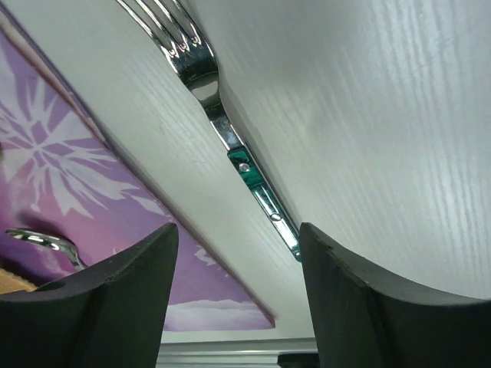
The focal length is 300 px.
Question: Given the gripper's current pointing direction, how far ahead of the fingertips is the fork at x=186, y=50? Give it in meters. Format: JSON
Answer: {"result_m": 0.063}

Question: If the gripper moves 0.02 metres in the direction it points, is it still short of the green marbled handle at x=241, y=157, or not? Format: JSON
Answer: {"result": true}

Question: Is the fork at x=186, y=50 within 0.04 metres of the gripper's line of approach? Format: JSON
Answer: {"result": false}

